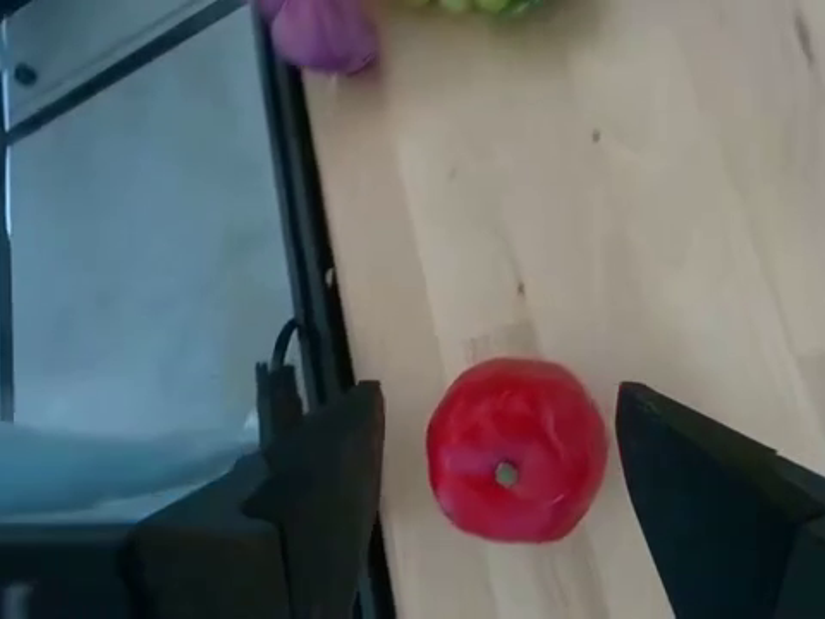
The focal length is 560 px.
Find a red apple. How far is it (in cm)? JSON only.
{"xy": [516, 451], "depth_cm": 18.4}
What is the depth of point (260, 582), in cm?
4.9
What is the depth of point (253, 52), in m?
0.333
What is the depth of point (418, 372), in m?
0.263
